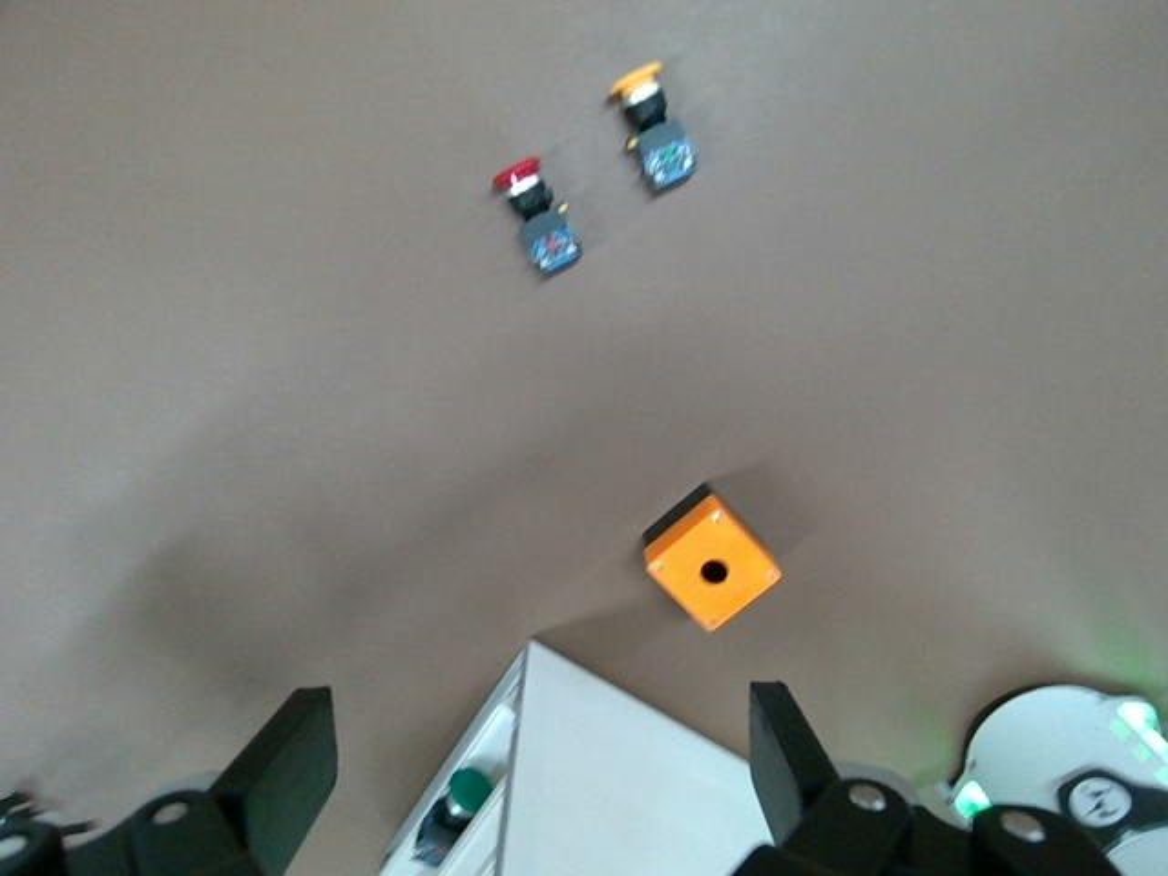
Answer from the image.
Prompt: If the orange box at [703, 557] marks the destination, how far should the green cap at [468, 783] travel left/right, up/down and forward/back as the camera sees it? Round it.
Response: 7 inches right; 7 inches up; 0 inches back.

Prompt: Compared with 2 inches, is the orange box at [703, 557] wider? Write 1 for yes and 0 for no.
Response: 1

